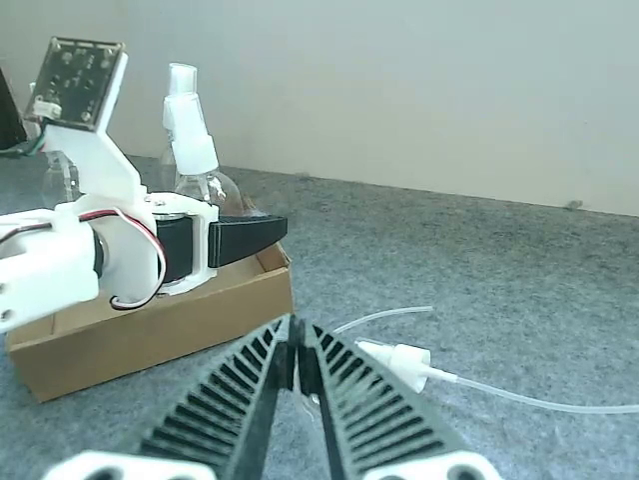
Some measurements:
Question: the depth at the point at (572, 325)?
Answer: 27.9 cm

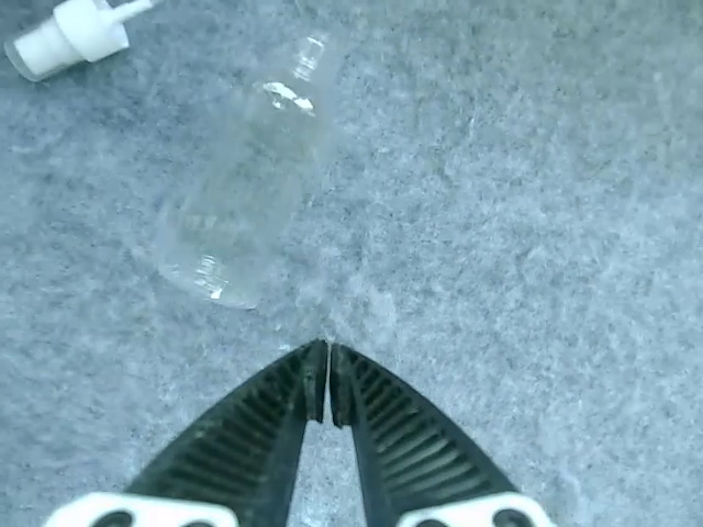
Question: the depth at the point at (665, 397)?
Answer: 23.8 cm

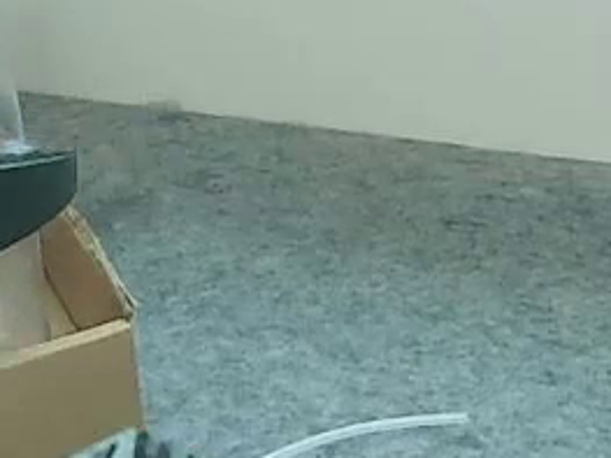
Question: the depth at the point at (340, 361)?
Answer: 32.5 cm

